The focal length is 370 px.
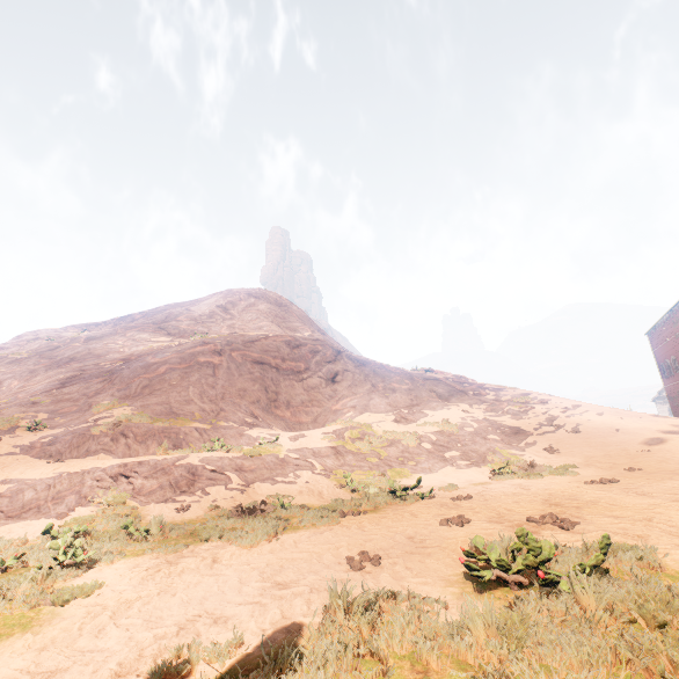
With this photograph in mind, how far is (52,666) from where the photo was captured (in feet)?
10.6

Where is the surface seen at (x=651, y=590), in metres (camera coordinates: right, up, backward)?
(2.68, -2.16, -3.09)

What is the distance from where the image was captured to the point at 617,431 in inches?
666

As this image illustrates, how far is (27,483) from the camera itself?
36.1 ft

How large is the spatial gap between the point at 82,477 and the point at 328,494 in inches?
289

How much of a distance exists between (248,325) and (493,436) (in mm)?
26802

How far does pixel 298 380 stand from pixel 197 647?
20982 mm

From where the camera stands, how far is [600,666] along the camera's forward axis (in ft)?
7.05

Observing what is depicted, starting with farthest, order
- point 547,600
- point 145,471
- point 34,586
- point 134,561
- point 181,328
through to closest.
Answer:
point 181,328 → point 145,471 → point 134,561 → point 34,586 → point 547,600

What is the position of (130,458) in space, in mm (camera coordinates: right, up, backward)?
(-7141, -4102, -12983)

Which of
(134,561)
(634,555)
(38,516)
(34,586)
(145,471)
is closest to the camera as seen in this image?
(634,555)

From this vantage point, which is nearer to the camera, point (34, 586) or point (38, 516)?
point (34, 586)

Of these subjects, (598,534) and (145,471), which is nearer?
(598,534)

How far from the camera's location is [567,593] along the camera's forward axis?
3089 mm

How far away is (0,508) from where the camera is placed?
399 inches

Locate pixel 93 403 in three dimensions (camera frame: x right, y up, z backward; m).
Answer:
(-11.80, -3.14, -18.27)

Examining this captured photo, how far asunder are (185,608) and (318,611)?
1.55 m

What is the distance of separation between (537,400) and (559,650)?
2328 cm

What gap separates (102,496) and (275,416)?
1040 centimetres

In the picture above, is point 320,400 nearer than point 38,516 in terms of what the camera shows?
No

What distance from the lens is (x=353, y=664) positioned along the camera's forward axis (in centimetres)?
274

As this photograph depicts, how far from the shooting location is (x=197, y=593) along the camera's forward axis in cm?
457

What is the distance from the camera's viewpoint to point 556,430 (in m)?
18.3
